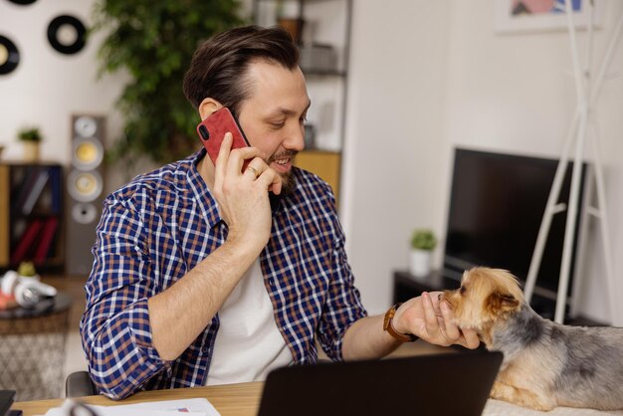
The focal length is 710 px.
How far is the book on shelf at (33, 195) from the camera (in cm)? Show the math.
Endpoints: (46, 170), (24, 214)
Physical span ≈ 35.2 cm
Span in pixels = sqrt((46 - 24)^2 + (214 - 170)^2) = 49 px
Depth = focal length * physical span / span in pixels = 710 * 35.2 / 49 = 510.0 cm
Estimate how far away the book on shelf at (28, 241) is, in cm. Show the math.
Endpoints: (39, 218), (13, 264)
Physical span ≈ 38.0 cm
Span in pixels = sqrt((39 - 13)^2 + (264 - 218)^2) = 53 px
Depth = focal length * physical span / span in pixels = 710 * 38.0 / 53 = 509.1 cm
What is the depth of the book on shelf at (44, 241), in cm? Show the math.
Endpoints: (53, 216), (37, 265)
Physical span ≈ 37.4 cm
Span in pixels = sqrt((53 - 37)^2 + (265 - 216)^2) = 52 px
Depth = focal length * physical span / span in pixels = 710 * 37.4 / 52 = 510.7 cm
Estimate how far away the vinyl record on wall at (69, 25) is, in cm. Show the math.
Endpoints: (46, 33), (87, 33)
Physical span ≈ 31.0 cm
Span in pixels = 87 - 46 = 41 px
Depth = focal length * physical span / span in pixels = 710 * 31.0 / 41 = 536.8 cm
